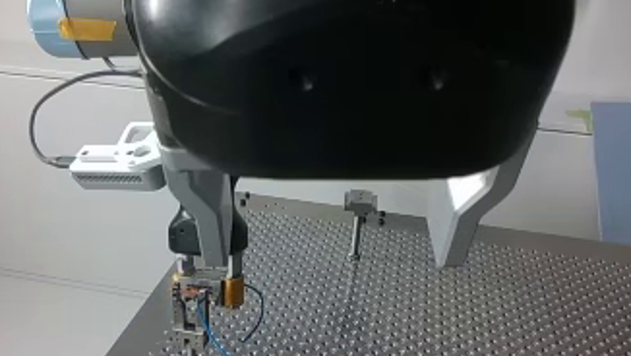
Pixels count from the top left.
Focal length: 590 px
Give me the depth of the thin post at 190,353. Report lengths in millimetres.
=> 540 millimetres
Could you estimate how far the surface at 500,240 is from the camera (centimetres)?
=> 95.7 centimetres
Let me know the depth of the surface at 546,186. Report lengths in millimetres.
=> 1418 millimetres
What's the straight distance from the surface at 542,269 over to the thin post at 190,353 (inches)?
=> 22.6 inches
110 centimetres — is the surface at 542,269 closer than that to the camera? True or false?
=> true
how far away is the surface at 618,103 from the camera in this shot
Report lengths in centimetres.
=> 135.5 centimetres
